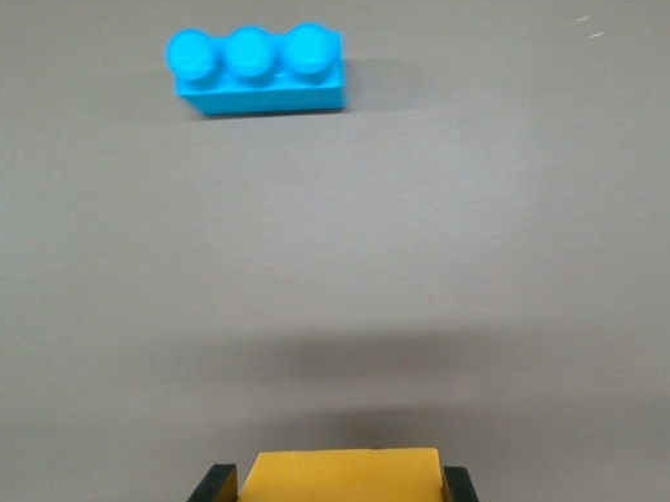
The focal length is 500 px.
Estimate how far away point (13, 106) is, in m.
0.32
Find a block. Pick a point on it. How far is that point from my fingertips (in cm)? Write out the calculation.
Where the fingertips would meet: pixel (339, 488), depth ≈ 16.4 cm
Block: pixel (247, 71), depth ≈ 26.9 cm
Forward = object depth - fingertip depth = 26.9 - 16.4 = 10.5 cm
Right of the fingertips ≈ -5.6 cm
Down from the fingertips ≈ -18.6 cm
Distance = sqrt(forward^2 + right^2 + down^2) = sqrt(10.5^2 + (-5.6)^2 + (-18.6)^2) = 22.1 cm
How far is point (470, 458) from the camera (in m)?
0.33
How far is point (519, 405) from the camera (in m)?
0.33
